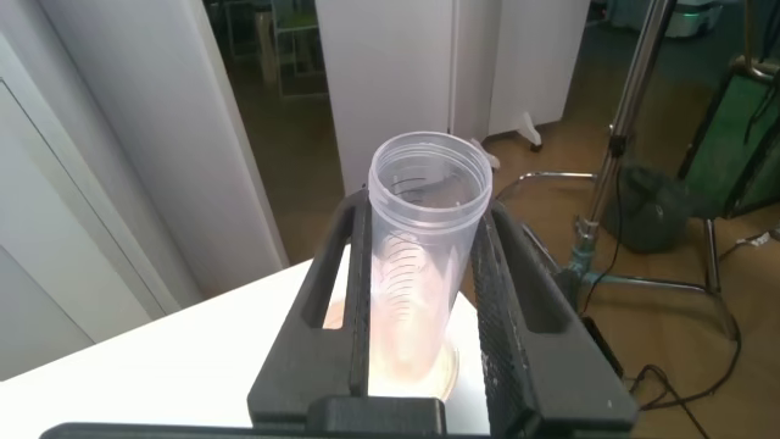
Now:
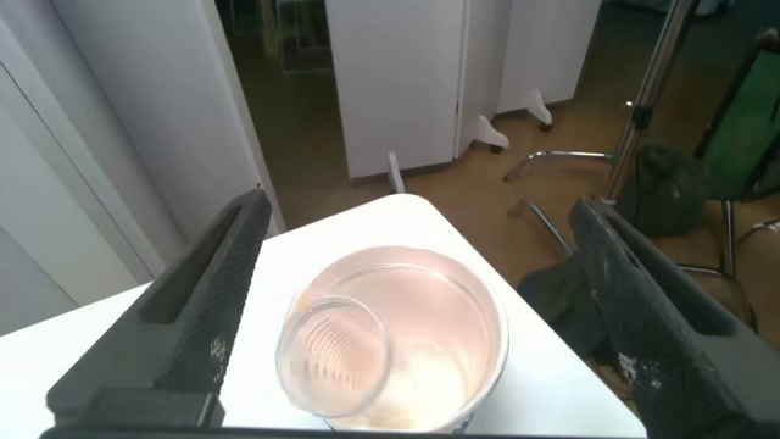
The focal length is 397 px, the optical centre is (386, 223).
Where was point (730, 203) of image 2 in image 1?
[711, 220]
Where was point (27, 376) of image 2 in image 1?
[62, 400]
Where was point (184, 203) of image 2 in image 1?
[186, 229]
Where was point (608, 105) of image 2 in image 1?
[596, 125]
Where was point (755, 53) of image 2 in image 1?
[728, 77]
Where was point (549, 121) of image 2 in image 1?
[538, 142]
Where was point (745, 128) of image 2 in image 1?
[723, 148]
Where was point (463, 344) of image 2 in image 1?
[419, 370]
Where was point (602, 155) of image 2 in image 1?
[590, 175]
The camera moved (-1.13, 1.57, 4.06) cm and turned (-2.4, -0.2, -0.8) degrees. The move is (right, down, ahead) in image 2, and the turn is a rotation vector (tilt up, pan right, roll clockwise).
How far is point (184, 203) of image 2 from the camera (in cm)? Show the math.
Same point in image 1: (186, 229)
Lens distortion: small
Without the rotation = (186, 229) rotated by (2.4, 0.2, 0.8) degrees = (188, 210)
Parallax in y = 210 - 203 = 7 px, too small to triangulate
Depth: about 98.6 cm
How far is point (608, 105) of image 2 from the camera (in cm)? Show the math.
Same point in image 1: (596, 125)
Lens distortion: small
Without the rotation = (596, 125) rotated by (2.4, 0.2, 0.8) degrees = (602, 110)
Parallax in x = 602 - 608 = -6 px, too small to triangulate
Depth: about 180.2 cm
